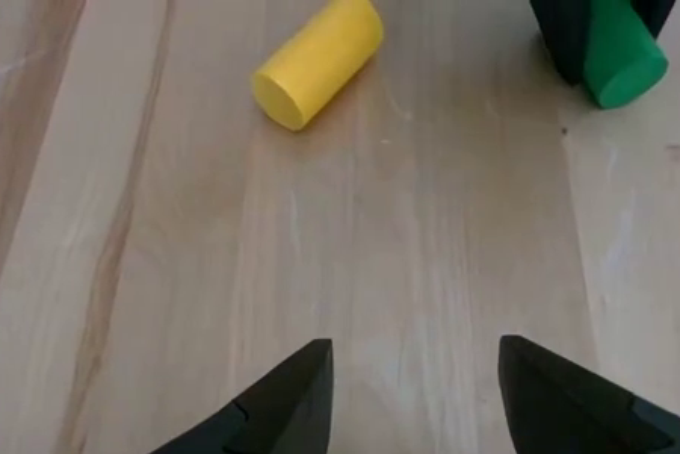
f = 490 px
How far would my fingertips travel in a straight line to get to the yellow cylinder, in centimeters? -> 15.1 centimeters.
